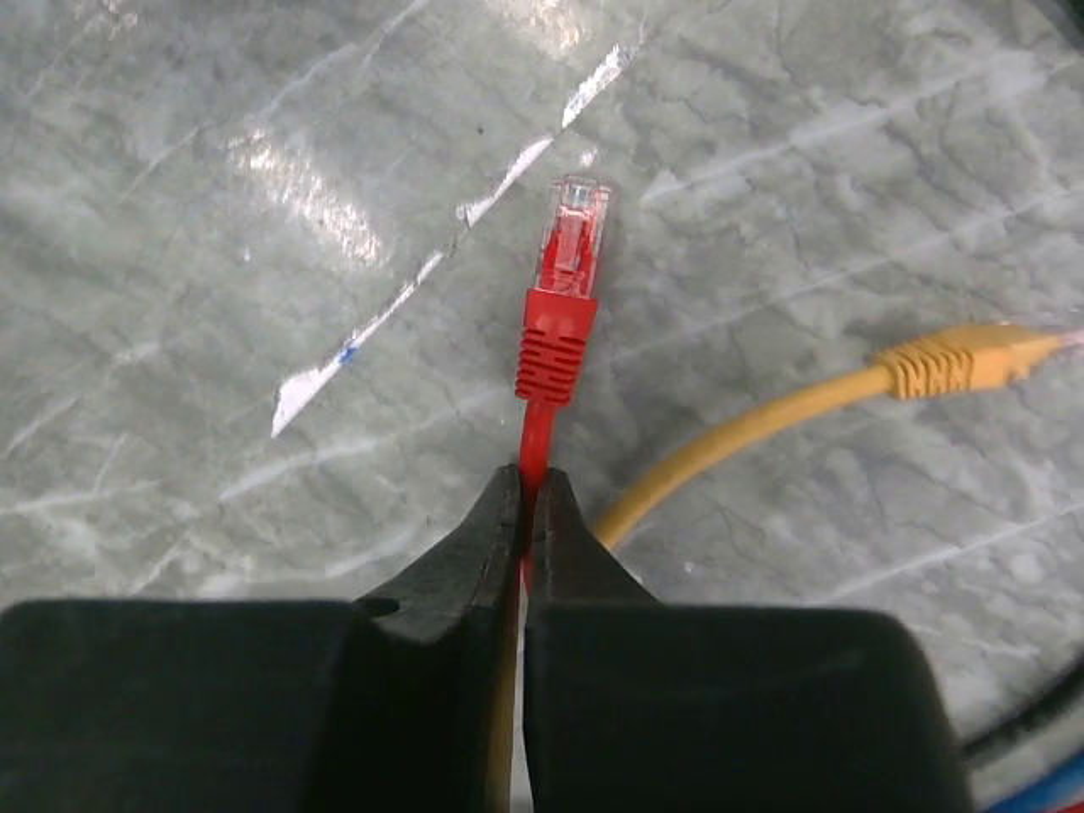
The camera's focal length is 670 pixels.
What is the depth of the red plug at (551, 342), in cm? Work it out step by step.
Physical span ≈ 5.9 cm
Edges: (521, 473), (590, 180)
Apparent span = √((590 - 521)² + (473 - 180)²) = 301 px
Distance = focal length × physical span / apparent span = 670 × 5.9 / 301 = 13.1 cm
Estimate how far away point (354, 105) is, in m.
0.13
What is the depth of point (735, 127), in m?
0.13
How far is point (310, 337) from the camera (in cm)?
14.1
